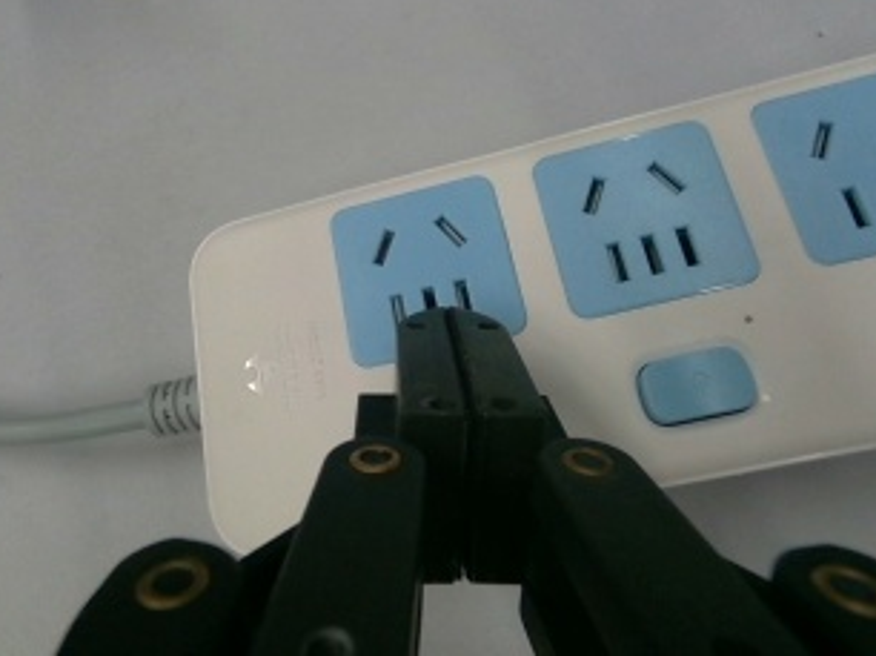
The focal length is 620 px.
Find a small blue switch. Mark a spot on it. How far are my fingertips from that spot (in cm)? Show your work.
Where the fingertips would meet: pixel (431, 348), depth ~ 11.2 cm
Small blue switch: pixel (697, 388), depth ~ 10.7 cm
Forward = object depth - fingertip depth = 10.7 - 11.2 = -0.5 cm
Right of the fingertips ~ 4.5 cm
Down from the fingertips ~ 0.7 cm
Straight-line distance = sqrt(forward**2 + right**2 + down**2) = sqrt((-0.5)**2 + 4.5**2 + 0.7**2) = 4.6 cm
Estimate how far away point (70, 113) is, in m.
0.195
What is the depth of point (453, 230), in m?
0.124
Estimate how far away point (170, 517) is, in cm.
15.1
